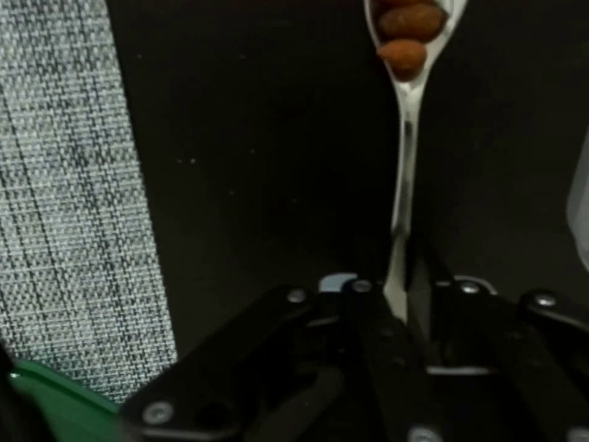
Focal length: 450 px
From the camera's point of view, how much farther is pixel (480,136) than pixel (512,328) in inches? Reply in plain English.
Pixel (480,136) is farther by 2.3 inches.

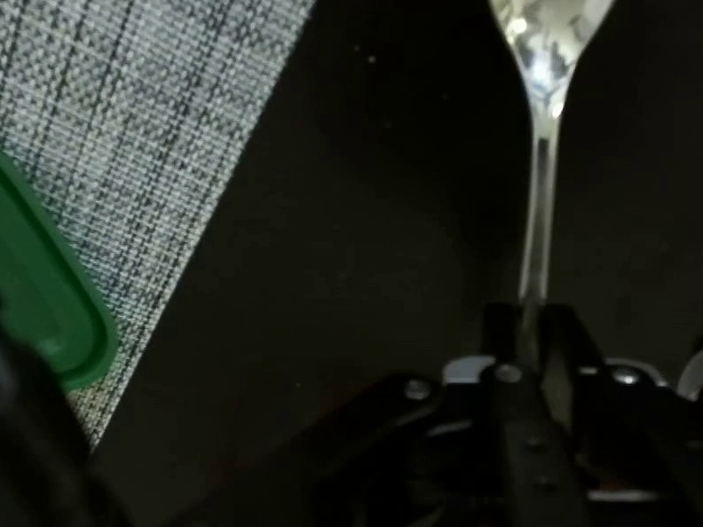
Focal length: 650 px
From the camera's point of view, how much farther is pixel (343,378) than pixel (191,108) in inches? Reply in plain English.
Pixel (343,378) is farther by 1.7 inches.

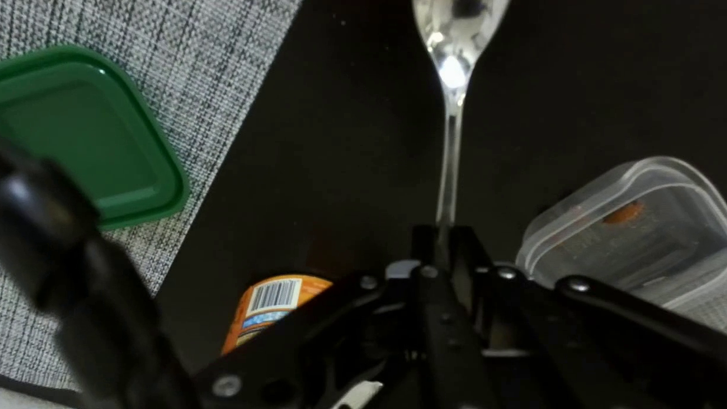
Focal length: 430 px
From the camera's point of view, how much farther is the spoon at pixel (453,99) than pixel (260,335) in inches? Reply in plain English.
The spoon at pixel (453,99) is farther by 2.1 inches.

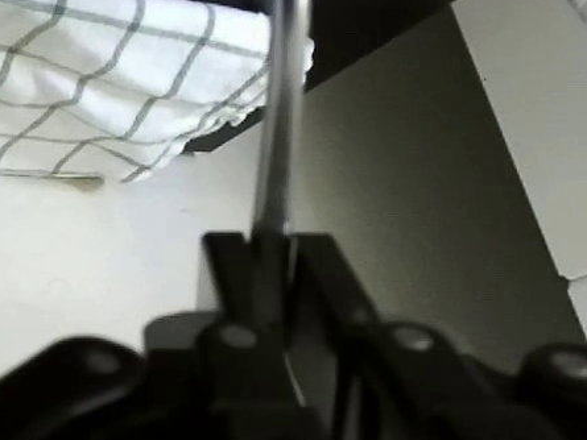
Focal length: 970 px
From the camera's point of view, how much farther is pixel (17,236) than the metal spoon at pixel (288,69) in inches? Reply in plain English.
Pixel (17,236) is farther by 13.3 inches.

